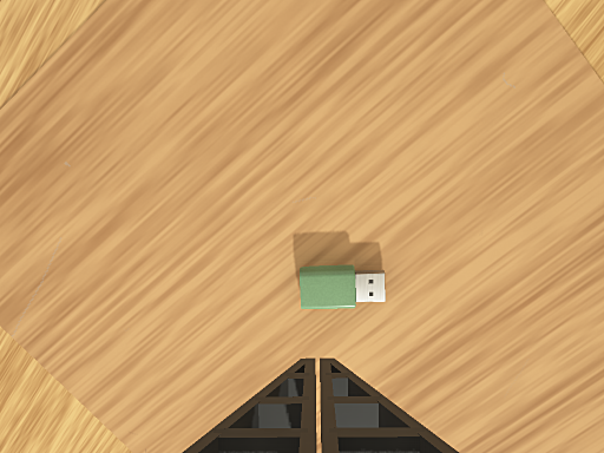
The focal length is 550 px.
1. what is distance of the USB stick at column 340, row 287 to the camera
Report lengths in centimeters. Leave out the unit.
21.7
2. What's the distance to pixel column 66, row 217 from the camera position, in centimeters? Leave out the unit.
22.5
3. Can you tell how far pixel column 518, row 0 is from the camera, in centimeters? Leave out the unit.
19.7
